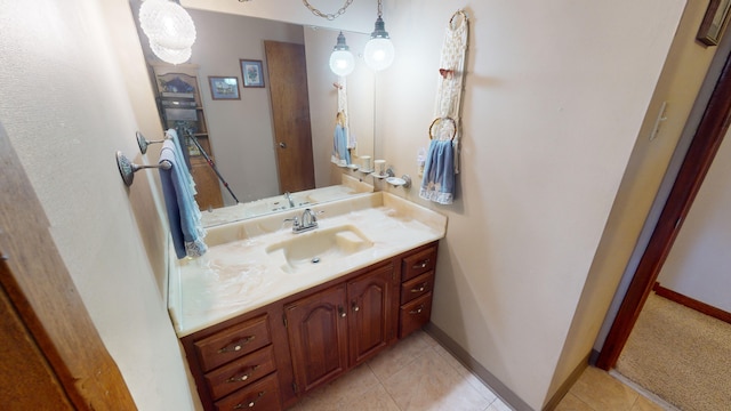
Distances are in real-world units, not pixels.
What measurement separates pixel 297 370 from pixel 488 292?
1034 mm

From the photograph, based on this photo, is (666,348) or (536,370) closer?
(536,370)

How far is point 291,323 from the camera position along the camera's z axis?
3.87 ft

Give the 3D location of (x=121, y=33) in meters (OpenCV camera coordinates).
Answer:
(-0.93, -0.66, 1.02)

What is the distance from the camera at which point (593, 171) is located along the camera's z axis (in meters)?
0.96

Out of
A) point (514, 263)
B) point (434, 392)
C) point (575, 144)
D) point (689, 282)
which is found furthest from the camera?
point (689, 282)

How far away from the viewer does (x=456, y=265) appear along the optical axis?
1553 mm

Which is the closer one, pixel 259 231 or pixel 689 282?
pixel 259 231

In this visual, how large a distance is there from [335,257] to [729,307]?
9.35 feet

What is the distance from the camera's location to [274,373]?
1203 mm

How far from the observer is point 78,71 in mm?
486

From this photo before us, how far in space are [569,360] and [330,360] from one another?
3.92 feet

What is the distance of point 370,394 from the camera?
149 centimetres

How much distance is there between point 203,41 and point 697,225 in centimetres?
337

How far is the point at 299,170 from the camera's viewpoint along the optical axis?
168 cm

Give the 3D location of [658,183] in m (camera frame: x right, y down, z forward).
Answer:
(1.31, -0.10, 1.19)

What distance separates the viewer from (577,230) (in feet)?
3.39

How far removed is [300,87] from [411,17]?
0.72 meters

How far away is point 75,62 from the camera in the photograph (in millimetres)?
483

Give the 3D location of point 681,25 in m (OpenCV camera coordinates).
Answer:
(0.90, -0.51, 0.76)

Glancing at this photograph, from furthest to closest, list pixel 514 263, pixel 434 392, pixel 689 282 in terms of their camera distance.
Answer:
1. pixel 689 282
2. pixel 434 392
3. pixel 514 263

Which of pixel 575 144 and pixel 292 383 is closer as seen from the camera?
pixel 575 144

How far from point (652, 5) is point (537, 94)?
13.7 inches
